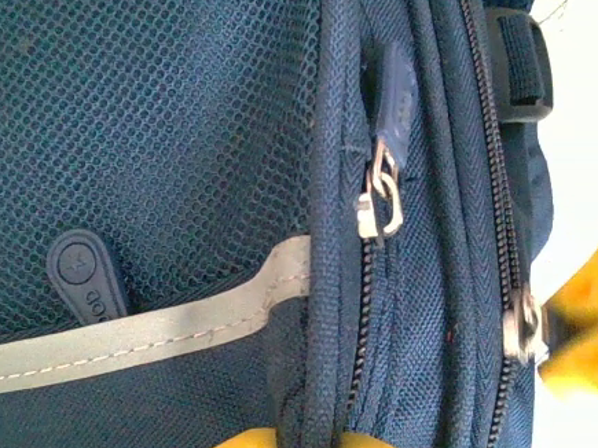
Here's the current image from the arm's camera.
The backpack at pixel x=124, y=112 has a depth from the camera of 10.6 centimeters.
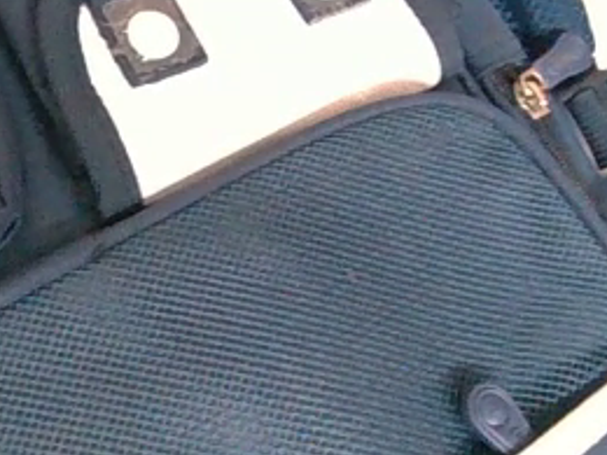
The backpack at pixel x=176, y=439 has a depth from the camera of 21.7 centimeters.
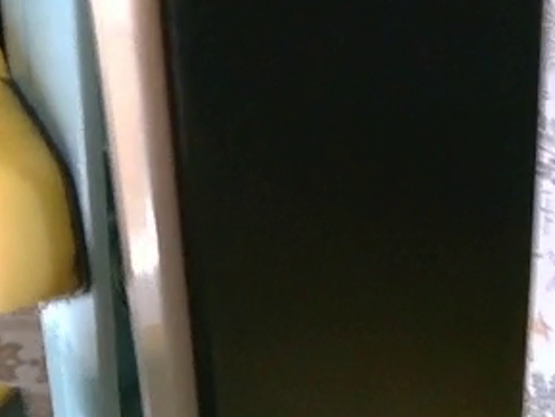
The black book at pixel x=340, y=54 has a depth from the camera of 5.0 centimeters.
